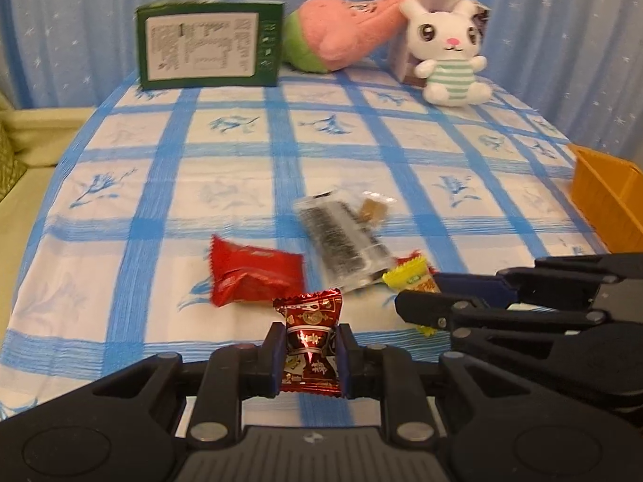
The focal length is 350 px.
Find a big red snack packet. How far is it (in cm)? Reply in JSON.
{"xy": [253, 275], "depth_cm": 20.4}
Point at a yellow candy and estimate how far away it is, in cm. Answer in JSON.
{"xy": [409, 277], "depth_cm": 20.6}
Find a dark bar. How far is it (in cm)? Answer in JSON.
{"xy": [343, 237], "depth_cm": 24.7}
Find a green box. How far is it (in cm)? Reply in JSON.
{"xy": [211, 42], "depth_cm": 40.9}
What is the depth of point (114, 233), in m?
0.247
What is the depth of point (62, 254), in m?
0.223
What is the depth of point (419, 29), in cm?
45.2
